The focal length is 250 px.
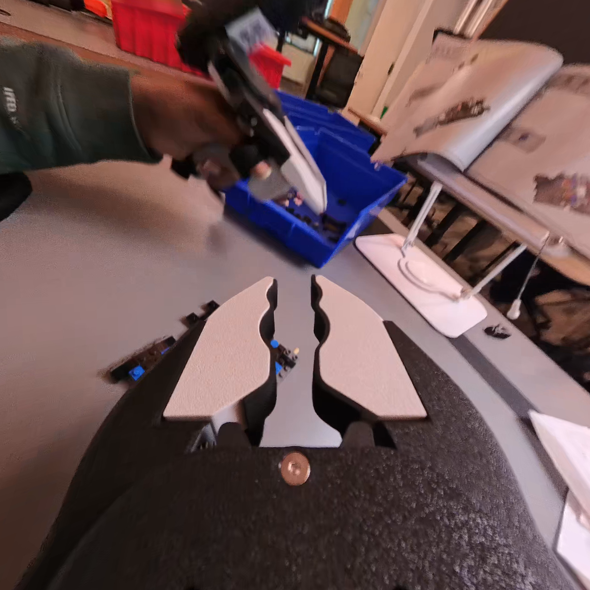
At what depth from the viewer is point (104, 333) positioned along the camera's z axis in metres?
0.199

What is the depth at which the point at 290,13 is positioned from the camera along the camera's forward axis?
190mm

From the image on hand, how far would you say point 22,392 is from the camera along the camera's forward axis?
0.159 meters

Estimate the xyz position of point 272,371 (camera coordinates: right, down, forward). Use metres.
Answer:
(-0.007, 0.023, 0.075)

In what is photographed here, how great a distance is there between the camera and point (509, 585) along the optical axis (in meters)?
0.037

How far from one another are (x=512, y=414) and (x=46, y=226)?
54.8cm

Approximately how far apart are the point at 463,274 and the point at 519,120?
2.323 metres

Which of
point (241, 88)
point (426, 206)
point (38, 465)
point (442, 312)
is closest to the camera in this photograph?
point (38, 465)

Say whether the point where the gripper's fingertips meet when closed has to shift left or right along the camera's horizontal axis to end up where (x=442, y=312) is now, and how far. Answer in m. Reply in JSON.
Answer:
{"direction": "right", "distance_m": 0.230}

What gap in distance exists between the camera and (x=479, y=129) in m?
0.284

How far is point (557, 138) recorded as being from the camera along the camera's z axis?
0.832 ft

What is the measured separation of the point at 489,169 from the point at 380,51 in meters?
5.595

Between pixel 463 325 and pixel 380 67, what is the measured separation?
5596mm

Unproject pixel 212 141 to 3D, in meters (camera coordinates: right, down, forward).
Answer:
(-0.075, -0.140, 0.225)

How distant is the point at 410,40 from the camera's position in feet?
12.485

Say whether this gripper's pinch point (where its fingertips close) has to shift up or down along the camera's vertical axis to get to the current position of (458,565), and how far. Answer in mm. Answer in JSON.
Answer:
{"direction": "down", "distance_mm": 50}

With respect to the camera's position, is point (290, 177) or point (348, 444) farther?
point (290, 177)

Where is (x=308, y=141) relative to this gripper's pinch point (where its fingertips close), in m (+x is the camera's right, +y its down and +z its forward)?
(0.029, -0.302, 0.355)

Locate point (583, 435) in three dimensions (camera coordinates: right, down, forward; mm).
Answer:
(355, 173, 305)

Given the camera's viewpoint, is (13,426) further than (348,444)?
Yes

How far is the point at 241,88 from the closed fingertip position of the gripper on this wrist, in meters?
0.157

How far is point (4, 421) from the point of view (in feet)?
0.482

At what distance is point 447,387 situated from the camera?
7.0 cm

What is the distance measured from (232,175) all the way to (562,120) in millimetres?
340

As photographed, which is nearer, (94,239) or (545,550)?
(545,550)

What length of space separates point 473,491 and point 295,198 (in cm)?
48.5

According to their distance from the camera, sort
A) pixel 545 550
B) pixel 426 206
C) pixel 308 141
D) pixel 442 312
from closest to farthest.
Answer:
1. pixel 545 550
2. pixel 442 312
3. pixel 426 206
4. pixel 308 141
